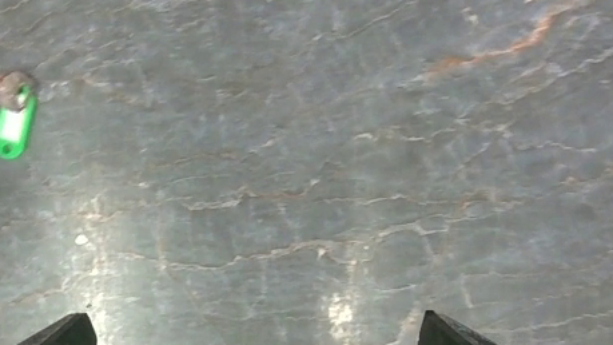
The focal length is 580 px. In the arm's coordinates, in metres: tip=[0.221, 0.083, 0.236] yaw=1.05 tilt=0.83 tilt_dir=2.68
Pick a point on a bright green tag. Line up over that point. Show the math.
Bright green tag: at (15, 121)
Spot straight below the gripper: (283, 266)
Gap right in the picture ≈ -0.172 m
Gap up in the picture ≈ 0.097 m
Picture right, in the arm's axes = (cos(yaw), sin(yaw)) = (cos(1.05), sin(1.05)) = (0.498, 0.867)
Picture up, in the arm's axes = (-sin(yaw), cos(yaw)) = (-0.867, 0.498)
Move = gap right × picture right + gap up × picture up = -0.172 × (0.498, 0.867) + 0.097 × (-0.867, 0.498) = (-0.170, -0.101) m
Goal = tip + move = (0.221, 0.083) + (-0.170, -0.101) = (0.051, -0.018) m
Length of the move = √((-0.170)² + (-0.101)²) = 0.198 m
Lined up before the move (within 0.02 m)? 0.198 ≥ 0.02, so no
